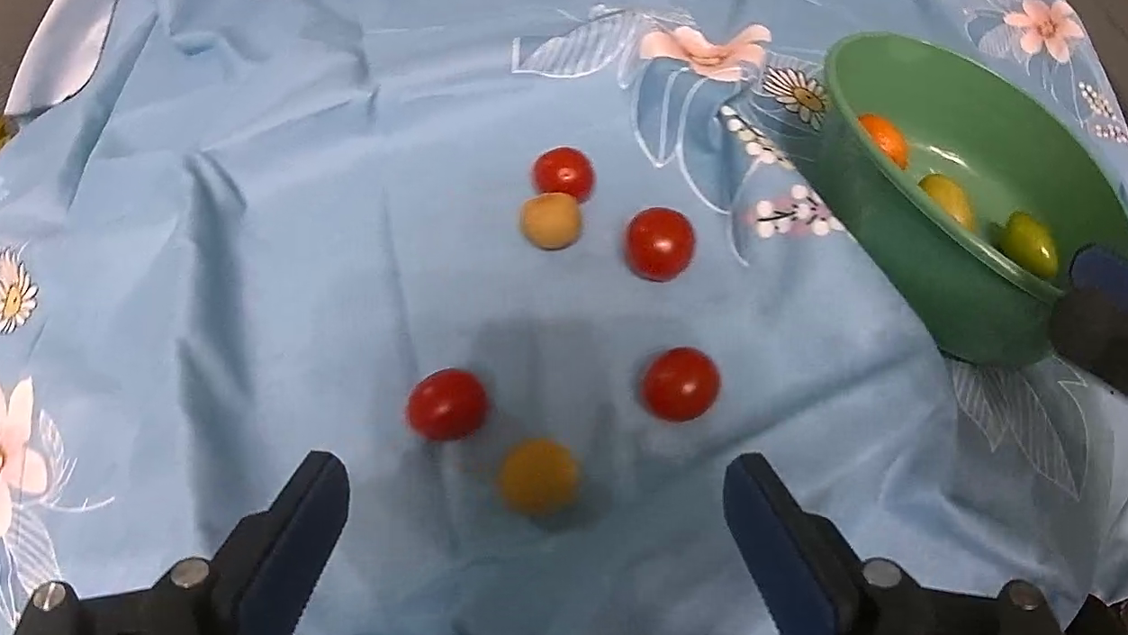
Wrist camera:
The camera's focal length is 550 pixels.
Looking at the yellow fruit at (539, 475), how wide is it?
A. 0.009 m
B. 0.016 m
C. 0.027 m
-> C
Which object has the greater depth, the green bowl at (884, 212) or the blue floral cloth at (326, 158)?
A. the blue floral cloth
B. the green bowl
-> A
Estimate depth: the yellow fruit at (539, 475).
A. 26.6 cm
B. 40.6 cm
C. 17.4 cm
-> C
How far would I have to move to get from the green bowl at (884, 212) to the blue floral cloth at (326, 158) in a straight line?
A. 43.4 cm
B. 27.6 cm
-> B
